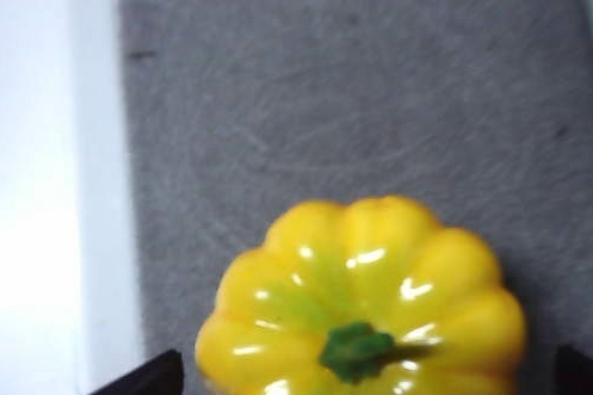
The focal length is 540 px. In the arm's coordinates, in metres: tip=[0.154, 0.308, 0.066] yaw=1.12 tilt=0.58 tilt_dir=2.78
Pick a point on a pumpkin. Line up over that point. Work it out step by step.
Pumpkin: at (359, 352)
Going straight down, the gripper lands at: (372, 366)
Offset right in the image ≈ -0.002 m
Offset up in the image ≈ 0.002 m
Image right, in the arm's axes = (cos(yaw), sin(yaw)) = (cos(1.12), sin(1.12)) = (0.436, 0.900)
Image up, in the arm's axes = (-sin(yaw), cos(yaw)) = (-0.900, 0.436)
Move = offset right × image right + offset up × image up = -0.002 × (0.436, 0.900) + 0.002 × (-0.900, 0.436) = (-0.003, -0.001) m
New position = tip + move = (0.154, 0.308) + (-0.003, -0.001) = (0.151, 0.307) m
Length of the move = √((-0.003)² + (-0.001)²) = 0.003 m
Lined up before moving (within 0.02 m)? 0.003 < 0.02, so yes
